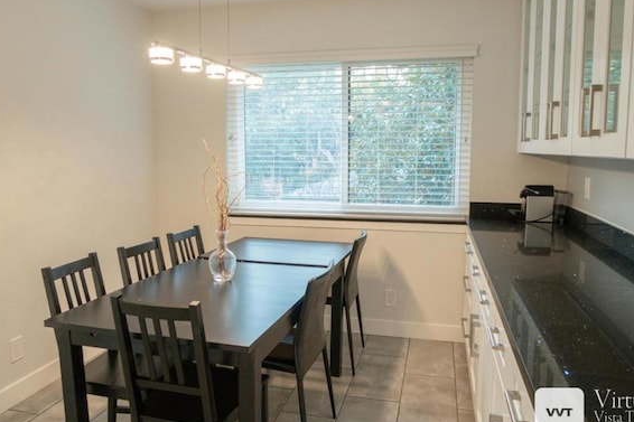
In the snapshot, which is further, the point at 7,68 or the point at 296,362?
the point at 7,68

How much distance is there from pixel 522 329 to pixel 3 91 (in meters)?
2.74

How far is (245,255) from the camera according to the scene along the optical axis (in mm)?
3072

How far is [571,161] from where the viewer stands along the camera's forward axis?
3230 millimetres

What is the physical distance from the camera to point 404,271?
3670mm

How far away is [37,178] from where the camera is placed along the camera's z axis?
2893 mm

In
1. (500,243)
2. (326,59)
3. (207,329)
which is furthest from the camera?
(326,59)

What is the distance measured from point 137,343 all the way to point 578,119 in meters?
1.84

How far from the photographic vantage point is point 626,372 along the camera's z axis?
1.11 meters

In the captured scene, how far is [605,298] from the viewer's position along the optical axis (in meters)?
1.67

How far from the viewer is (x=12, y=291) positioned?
2749 millimetres

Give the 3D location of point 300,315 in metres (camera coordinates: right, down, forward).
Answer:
(-0.07, 0.44, 2.12)

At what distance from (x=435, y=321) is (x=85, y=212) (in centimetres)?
254

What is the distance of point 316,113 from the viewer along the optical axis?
3800 mm

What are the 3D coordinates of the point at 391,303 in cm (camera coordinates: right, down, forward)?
(55, 69, 371)

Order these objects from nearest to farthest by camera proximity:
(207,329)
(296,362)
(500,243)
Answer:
(207,329) → (296,362) → (500,243)

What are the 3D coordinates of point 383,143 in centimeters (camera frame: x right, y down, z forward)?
(49, -49, 369)

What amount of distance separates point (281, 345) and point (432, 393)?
3.32ft

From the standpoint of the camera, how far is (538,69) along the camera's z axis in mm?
2709

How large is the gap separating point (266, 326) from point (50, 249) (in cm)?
183

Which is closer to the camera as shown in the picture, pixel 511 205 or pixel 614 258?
pixel 614 258

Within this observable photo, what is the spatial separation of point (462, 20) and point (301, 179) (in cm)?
160

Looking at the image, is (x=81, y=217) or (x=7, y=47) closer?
(x=7, y=47)
